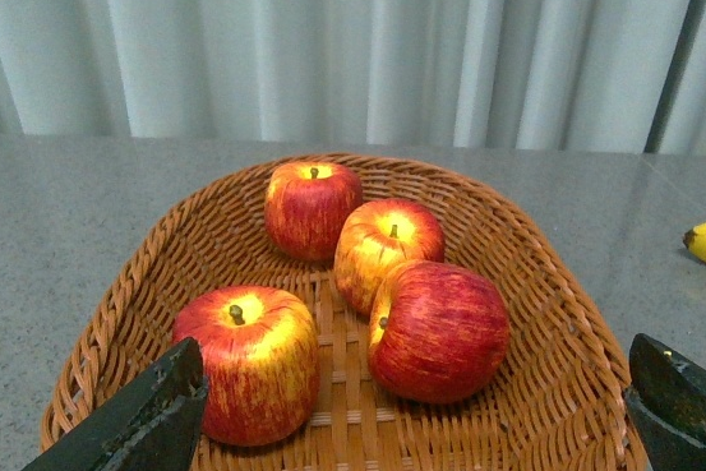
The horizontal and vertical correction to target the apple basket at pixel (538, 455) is sixty-nine millimetres to the right and one hundred twenty-five millimetres down.
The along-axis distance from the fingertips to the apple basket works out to sixty-seven millimetres.
